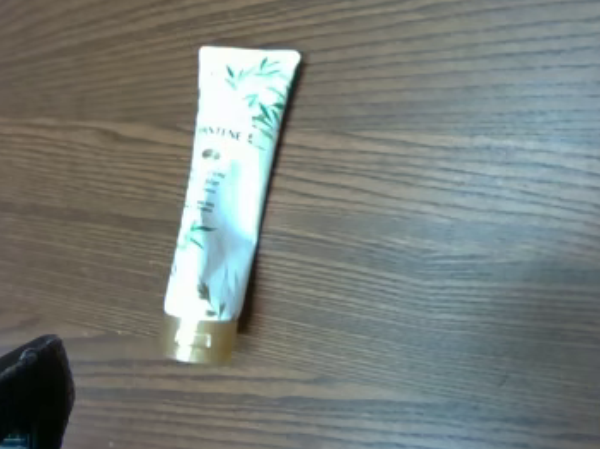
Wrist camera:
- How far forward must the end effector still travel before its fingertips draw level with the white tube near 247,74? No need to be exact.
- About 30cm along the axis.
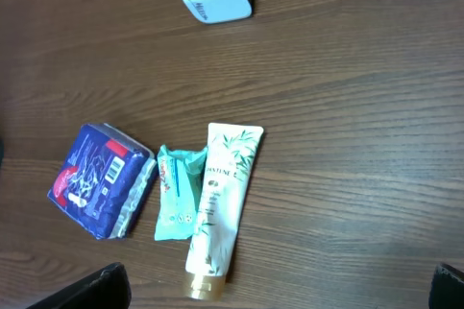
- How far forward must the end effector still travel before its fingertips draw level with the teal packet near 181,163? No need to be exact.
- About 29cm along the axis.
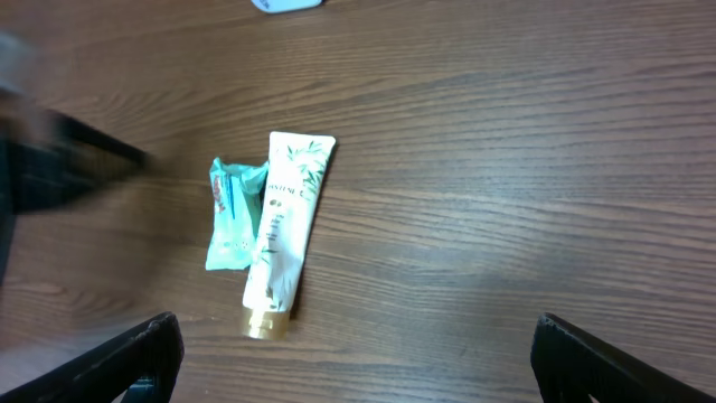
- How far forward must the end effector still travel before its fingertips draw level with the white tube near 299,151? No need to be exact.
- About 30cm along the axis.
